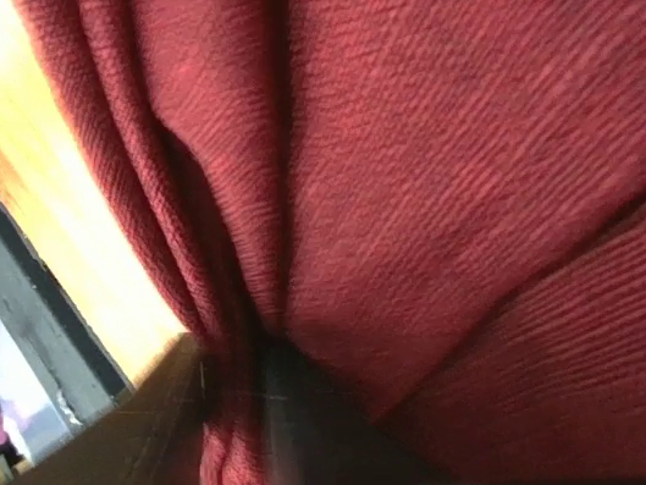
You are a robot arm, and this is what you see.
Input: Is the surface at <68, 346> further away from the camera than the surface at <261, 309>? Return a boolean.
Output: true
Input: Is the surface at <62, 312> further away from the camera than the surface at <630, 473>? Return a boolean.
Output: true
Input: Is the surface at <537, 131> further away from the camera than the surface at <101, 73>? Return a boolean.
Output: false
Input: How far does the camera sit from the surface at <410, 149>? Report lengths in cm. A rough figure will do.
Output: approx. 9 centimeters
Input: I want to know how far the surface at <410, 149> is from the surface at <537, 131>. Report lengths in cm. A rough figure will do.
Output: approx. 2 centimeters
Input: Can you estimate how far the surface at <261, 309> is from the surface at <101, 73>? Report lengths in cm. A rough figure will do.
Output: approx. 4 centimeters
